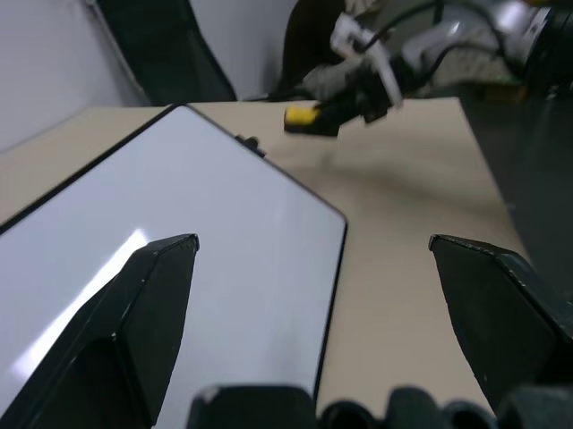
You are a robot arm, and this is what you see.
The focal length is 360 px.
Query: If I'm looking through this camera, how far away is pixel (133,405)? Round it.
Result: 0.06 meters
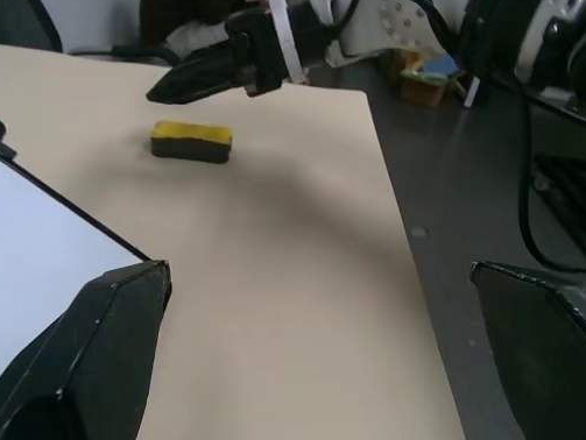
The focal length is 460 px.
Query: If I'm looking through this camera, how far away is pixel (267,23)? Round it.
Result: 0.33 meters
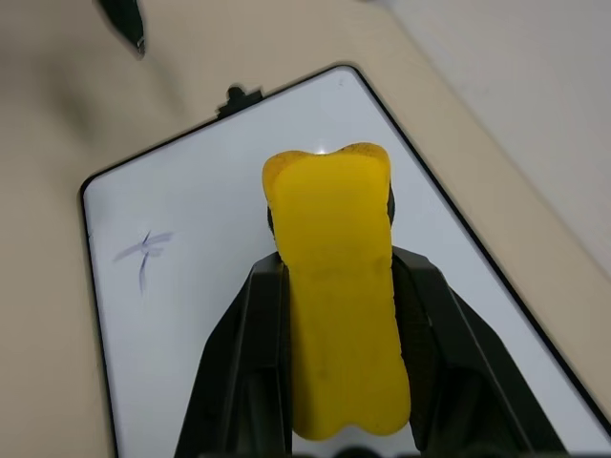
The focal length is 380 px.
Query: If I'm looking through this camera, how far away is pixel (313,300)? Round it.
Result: 0.08 meters
